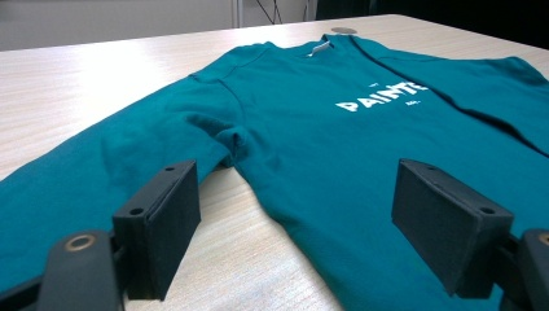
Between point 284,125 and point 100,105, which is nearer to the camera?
point 284,125

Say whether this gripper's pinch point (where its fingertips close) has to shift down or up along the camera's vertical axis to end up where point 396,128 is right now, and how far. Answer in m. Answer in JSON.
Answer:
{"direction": "up", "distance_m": 0.030}

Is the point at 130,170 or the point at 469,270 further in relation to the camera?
the point at 130,170

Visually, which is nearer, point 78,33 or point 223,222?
point 223,222

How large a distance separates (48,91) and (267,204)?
261 mm

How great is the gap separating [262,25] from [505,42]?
1416 mm

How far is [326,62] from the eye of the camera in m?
0.355

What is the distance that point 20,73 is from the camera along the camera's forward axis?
1.001ft

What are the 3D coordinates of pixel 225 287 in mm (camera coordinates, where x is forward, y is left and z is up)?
(126, 22, -59)

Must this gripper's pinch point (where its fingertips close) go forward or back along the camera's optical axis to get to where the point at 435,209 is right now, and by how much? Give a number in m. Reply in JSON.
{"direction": "back", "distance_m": 0.037}

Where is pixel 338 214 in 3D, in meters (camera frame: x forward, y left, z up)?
(0.160, -0.037, -0.033)

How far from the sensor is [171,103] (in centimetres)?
22.8

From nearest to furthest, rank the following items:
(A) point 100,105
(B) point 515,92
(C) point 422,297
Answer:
(C) point 422,297
(A) point 100,105
(B) point 515,92

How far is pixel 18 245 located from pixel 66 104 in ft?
0.536

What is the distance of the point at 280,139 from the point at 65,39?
61.58 inches

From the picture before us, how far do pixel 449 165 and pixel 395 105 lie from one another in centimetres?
8.5

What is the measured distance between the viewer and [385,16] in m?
0.660

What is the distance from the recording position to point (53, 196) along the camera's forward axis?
0.158 m

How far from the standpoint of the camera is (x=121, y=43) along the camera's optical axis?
40.8cm

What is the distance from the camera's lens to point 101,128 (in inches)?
8.27

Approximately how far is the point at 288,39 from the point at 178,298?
0.426 m

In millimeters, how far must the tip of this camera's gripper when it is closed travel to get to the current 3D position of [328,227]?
53

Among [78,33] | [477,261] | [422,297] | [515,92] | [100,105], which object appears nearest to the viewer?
[477,261]

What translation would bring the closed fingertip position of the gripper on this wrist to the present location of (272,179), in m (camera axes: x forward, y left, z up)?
(0.066, 0.011, -0.008)

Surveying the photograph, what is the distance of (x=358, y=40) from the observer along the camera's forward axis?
1.375ft

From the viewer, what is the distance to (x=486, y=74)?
1.105 ft

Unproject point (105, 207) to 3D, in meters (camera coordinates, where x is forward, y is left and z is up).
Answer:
(0.154, 0.093, -0.029)
